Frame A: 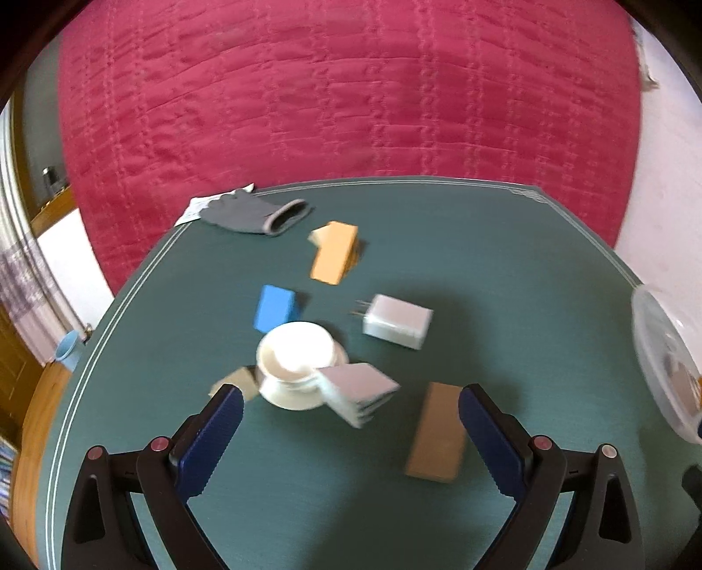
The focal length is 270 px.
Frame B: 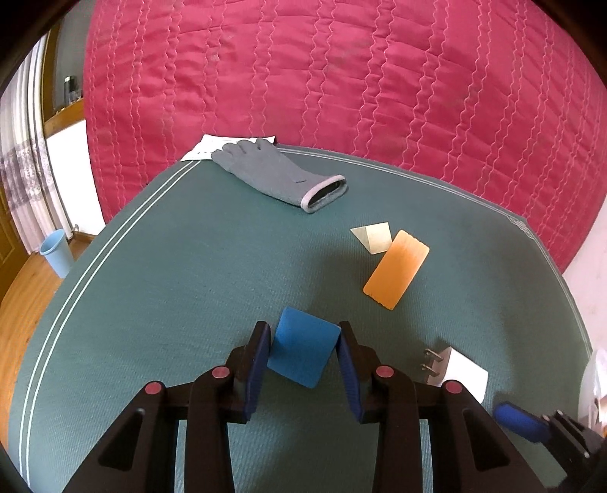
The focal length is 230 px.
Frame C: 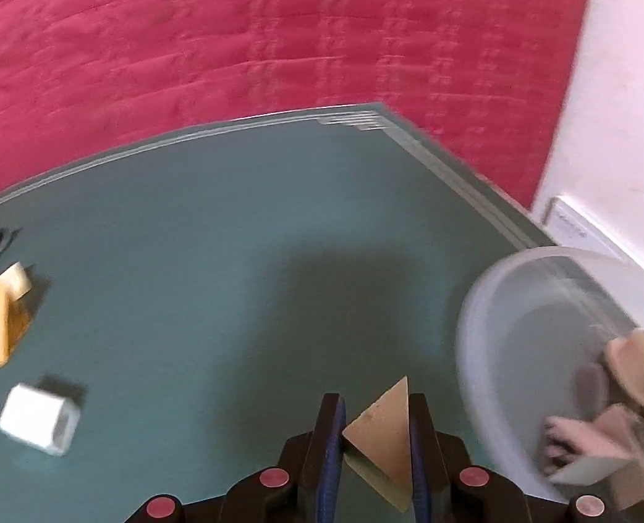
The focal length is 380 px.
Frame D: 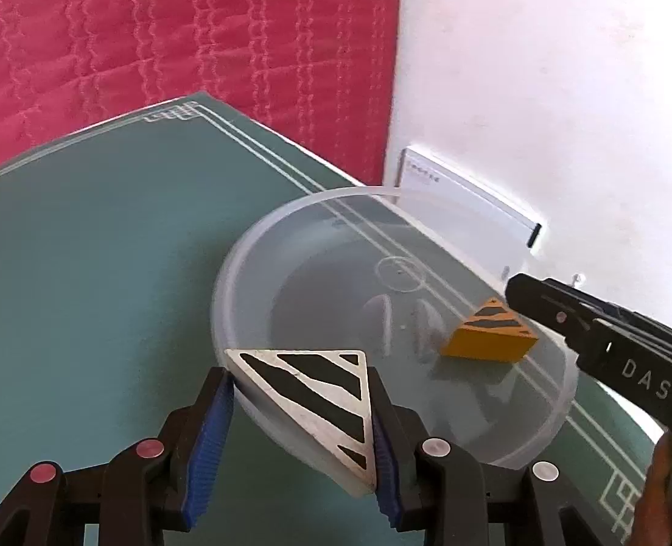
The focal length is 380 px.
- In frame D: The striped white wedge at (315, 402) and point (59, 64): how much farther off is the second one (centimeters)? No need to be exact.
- 27 centimeters
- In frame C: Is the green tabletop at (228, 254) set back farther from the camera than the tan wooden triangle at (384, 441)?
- yes
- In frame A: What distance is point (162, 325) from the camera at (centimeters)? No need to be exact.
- 23 centimeters
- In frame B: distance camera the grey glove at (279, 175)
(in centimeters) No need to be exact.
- 27 centimeters
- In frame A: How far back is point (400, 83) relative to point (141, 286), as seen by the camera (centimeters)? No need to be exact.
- 9 centimeters
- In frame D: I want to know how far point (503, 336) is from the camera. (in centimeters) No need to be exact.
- 21 centimeters
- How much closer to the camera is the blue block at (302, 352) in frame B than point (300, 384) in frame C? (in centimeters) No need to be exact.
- 9 centimeters
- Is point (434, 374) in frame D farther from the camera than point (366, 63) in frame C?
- no
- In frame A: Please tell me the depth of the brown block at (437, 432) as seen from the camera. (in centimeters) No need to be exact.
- 14 centimeters
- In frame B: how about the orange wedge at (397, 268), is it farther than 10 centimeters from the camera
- yes
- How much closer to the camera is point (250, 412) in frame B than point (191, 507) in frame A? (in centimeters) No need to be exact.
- 4 centimeters
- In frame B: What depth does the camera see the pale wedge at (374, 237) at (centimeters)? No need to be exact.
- 21 centimeters
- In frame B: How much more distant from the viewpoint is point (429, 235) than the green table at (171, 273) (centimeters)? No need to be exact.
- 8 centimeters
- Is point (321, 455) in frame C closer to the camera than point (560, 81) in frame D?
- yes
